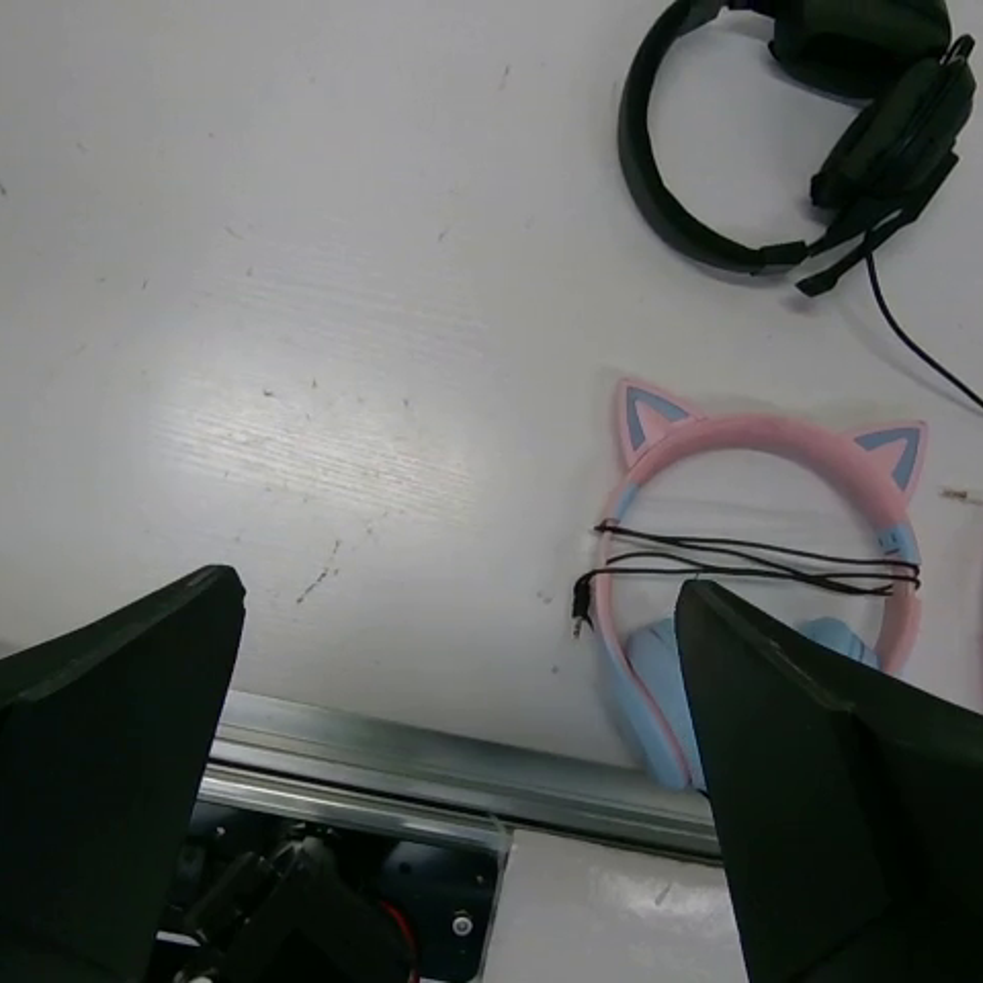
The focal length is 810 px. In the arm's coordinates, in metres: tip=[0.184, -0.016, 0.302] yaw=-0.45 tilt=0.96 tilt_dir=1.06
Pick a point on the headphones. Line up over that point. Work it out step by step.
Headphones: pixel (885, 52)
Going straight down, the gripper lands at: (426, 569)
Error right in the image: about 0.240 m
Error up in the image: about 0.279 m
Image right, in the arm's axes = (cos(yaw), sin(yaw)) = (cos(-0.45), sin(-0.45)) = (0.900, -0.435)
Image up, in the arm's axes = (-sin(yaw), cos(yaw)) = (0.435, 0.900)
Move = error right * image right + error up * image up = 0.240 * (0.900, -0.435) + 0.279 * (0.435, 0.900) = (0.337, 0.147) m
Goal = tip + move = (0.184, -0.016) + (0.337, 0.147) = (0.521, 0.131) m
Length of the move = sqrt(0.337^2 + 0.147^2) = 0.368 m
Lined up to begin with (within 0.02 m)? 0.368 >= 0.02, so no
